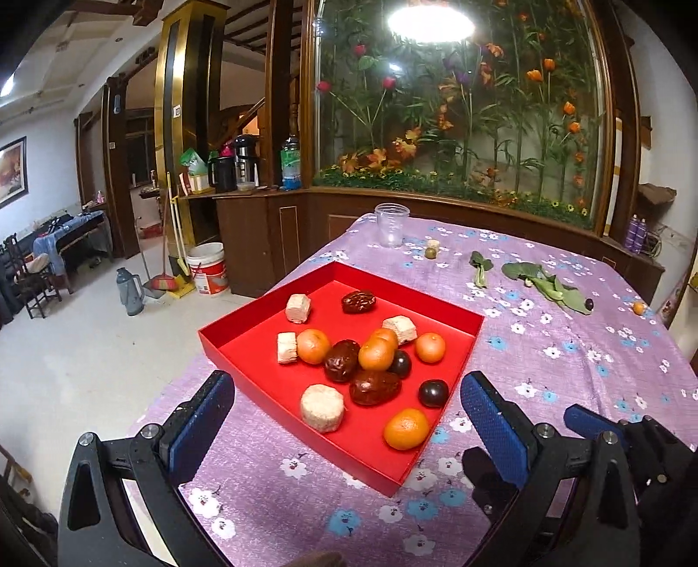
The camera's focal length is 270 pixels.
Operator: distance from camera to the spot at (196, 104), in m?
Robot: 1.444 metres
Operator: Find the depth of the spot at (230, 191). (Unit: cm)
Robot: 149.4 centimetres
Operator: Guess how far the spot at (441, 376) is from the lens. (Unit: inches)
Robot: 10.2 inches
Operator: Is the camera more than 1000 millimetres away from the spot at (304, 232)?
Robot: Yes
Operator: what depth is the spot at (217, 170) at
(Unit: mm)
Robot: 1416 millimetres
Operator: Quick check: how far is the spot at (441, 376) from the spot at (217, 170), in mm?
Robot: 1714 millimetres
